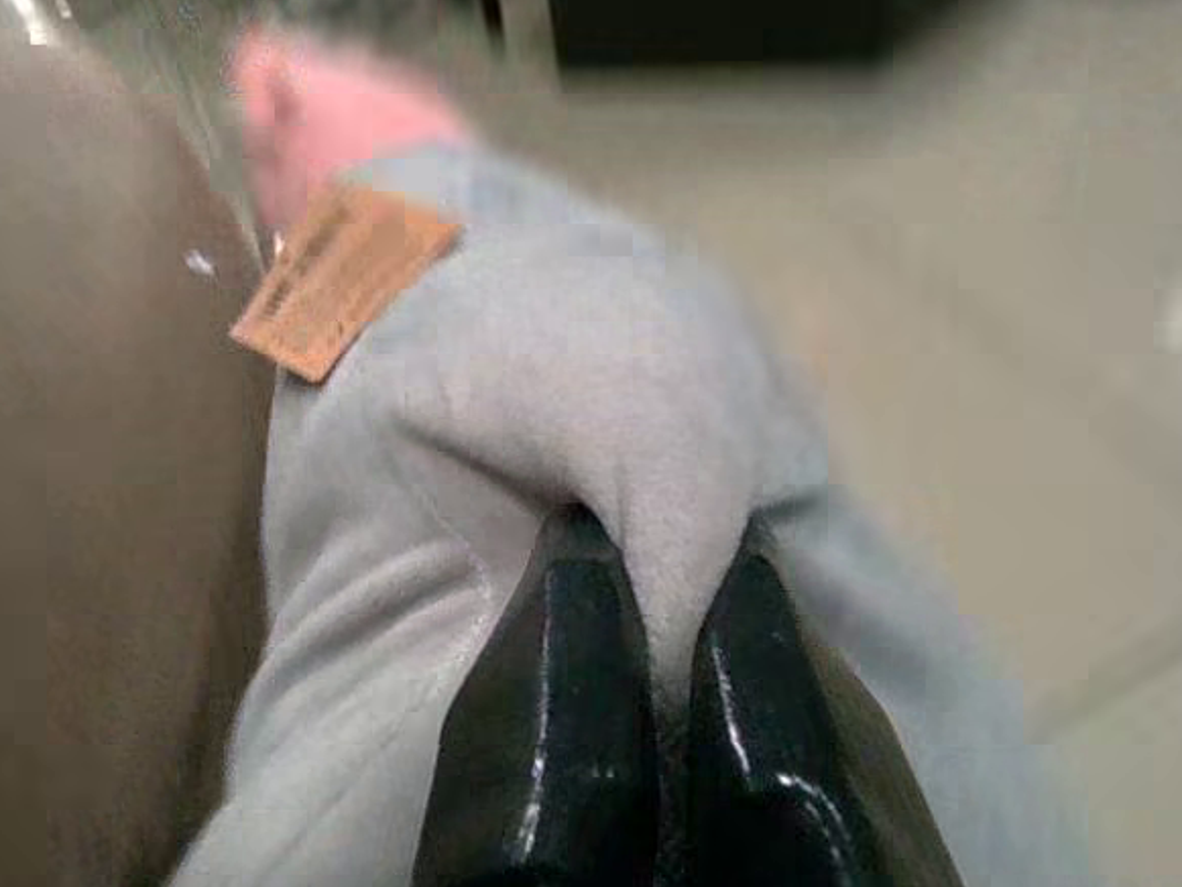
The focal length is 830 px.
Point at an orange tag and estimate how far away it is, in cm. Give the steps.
Pixel: (361, 247)
Edge pixels: (280, 363), (401, 197)
Apparent size = sqrt((401 - 280)**2 + (363 - 197)**2) = 205 px
Actual size ~ 4.3 cm
Depth = focal length * actual size / apparent size = 830 * 4.3 / 205 = 17.4 cm
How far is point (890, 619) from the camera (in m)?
0.106
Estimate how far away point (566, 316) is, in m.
0.106
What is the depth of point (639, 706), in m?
0.064
